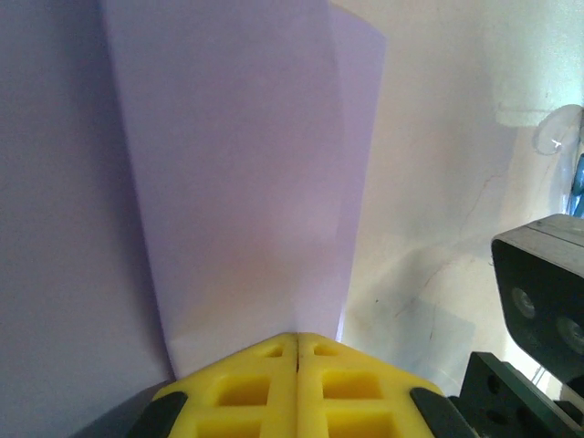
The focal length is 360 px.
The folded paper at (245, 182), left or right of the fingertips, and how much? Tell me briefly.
Taken left-right from the claw, the folded paper at (245, 182) is located 11 mm left.
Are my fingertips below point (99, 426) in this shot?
No.
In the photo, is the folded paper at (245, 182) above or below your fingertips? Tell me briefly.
In the photo, the folded paper at (245, 182) is above the fingertips.
